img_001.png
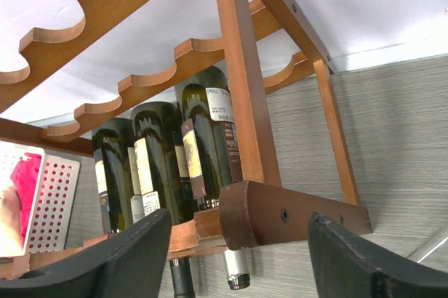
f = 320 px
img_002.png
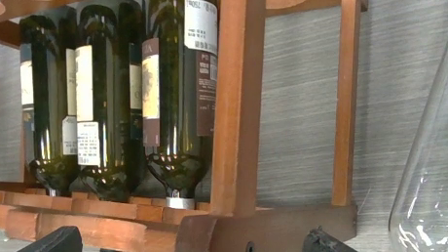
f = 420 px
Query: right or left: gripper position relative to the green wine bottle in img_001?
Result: right
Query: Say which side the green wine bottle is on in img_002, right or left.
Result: left
